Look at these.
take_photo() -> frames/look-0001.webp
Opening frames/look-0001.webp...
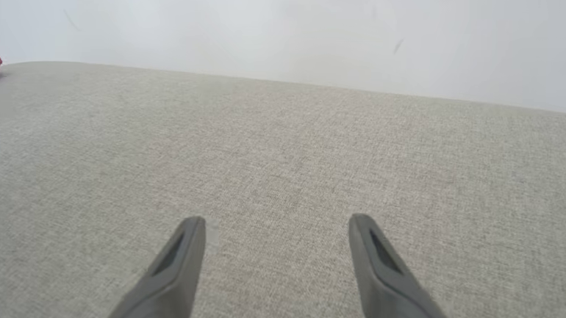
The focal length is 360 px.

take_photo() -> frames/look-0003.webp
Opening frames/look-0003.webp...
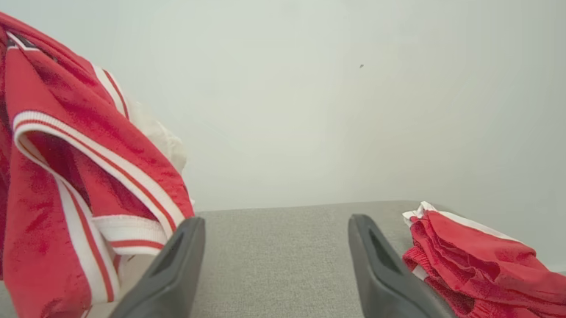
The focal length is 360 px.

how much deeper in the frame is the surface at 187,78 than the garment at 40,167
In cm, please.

Around 45.1 centimeters

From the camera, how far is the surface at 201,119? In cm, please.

Around 66.7 centimeters

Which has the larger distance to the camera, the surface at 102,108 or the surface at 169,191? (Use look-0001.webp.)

The surface at 102,108

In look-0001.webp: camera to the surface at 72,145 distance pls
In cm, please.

Around 24.3 centimeters

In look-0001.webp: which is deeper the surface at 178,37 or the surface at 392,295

The surface at 178,37

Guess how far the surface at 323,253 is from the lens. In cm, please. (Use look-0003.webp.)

Around 39.6 centimeters

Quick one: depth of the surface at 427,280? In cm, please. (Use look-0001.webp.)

Around 12.9 centimeters

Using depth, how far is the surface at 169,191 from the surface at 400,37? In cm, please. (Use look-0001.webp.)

Around 37.0 centimeters

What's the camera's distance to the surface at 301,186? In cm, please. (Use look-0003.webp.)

Around 70.5 centimeters

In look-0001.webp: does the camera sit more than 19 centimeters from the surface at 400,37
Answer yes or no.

Yes

